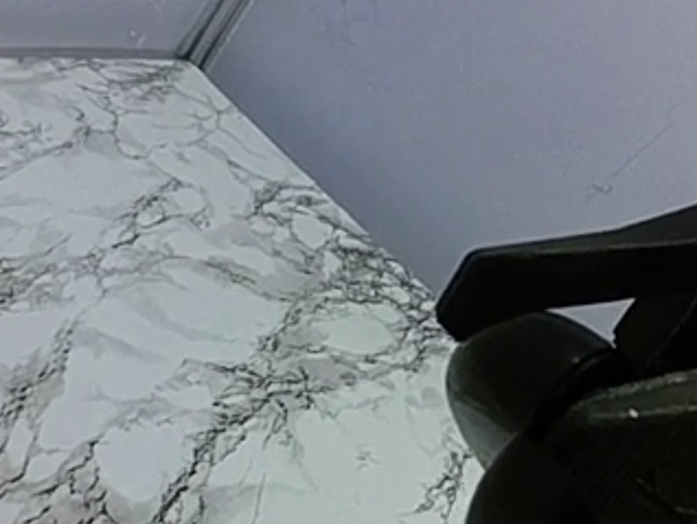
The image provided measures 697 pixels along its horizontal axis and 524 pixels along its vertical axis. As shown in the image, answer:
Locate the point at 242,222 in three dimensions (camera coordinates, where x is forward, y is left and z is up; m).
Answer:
(0.607, 0.088, 0.032)

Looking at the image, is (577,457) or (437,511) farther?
(437,511)

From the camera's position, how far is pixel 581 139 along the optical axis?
66.4 centimetres

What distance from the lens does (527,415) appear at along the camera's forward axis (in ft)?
0.320

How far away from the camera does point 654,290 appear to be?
135mm

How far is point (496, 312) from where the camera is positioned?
123 millimetres

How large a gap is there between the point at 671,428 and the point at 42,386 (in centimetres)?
34.9

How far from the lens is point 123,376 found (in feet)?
1.345

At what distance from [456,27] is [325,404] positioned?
1.334 feet

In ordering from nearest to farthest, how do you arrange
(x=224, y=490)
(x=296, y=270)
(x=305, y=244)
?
(x=224, y=490) < (x=296, y=270) < (x=305, y=244)

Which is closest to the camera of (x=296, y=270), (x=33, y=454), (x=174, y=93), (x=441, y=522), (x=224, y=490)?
(x=33, y=454)

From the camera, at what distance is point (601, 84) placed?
25.39 inches

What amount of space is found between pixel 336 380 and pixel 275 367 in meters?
0.049

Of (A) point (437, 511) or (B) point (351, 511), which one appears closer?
(B) point (351, 511)

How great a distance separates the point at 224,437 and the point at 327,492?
2.73 inches

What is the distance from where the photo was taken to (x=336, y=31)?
0.766 m

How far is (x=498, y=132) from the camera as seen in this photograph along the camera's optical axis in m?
0.702

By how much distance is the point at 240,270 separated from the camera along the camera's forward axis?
554 mm

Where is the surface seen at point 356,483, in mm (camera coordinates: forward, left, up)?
(449, -2, -137)

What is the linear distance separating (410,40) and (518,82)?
122 millimetres

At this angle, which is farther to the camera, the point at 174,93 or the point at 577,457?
the point at 174,93

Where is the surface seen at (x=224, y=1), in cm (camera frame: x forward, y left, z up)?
(80.0, 14.7, 29.1)

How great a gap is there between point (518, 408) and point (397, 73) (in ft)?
2.222
